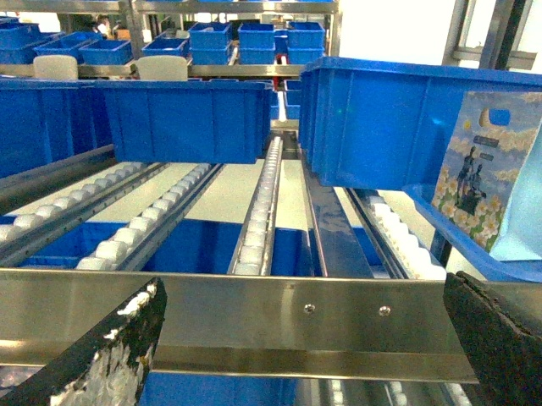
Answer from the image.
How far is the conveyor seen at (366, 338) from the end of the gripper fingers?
Roughly 18.5 cm
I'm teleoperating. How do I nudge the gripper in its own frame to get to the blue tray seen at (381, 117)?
12.9 cm right, 5.5 cm down, 37.5 cm forward
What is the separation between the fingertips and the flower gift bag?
Roughly 29.9 cm
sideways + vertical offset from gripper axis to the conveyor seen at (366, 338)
5.8 cm right, 14.7 cm down
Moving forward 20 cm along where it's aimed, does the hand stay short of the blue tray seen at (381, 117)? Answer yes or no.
Yes
